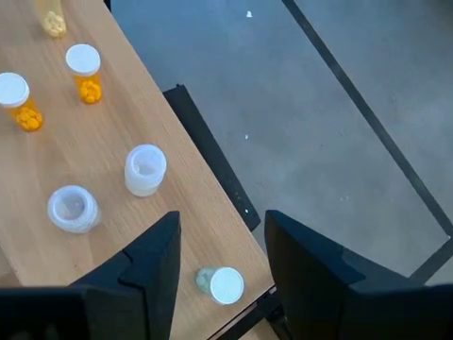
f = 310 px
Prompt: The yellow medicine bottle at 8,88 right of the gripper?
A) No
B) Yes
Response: A

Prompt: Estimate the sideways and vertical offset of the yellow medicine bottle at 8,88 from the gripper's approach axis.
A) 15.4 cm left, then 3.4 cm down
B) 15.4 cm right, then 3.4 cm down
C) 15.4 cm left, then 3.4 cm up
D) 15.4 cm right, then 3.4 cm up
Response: C

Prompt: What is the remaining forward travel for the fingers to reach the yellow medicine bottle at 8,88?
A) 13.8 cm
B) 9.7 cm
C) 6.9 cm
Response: A

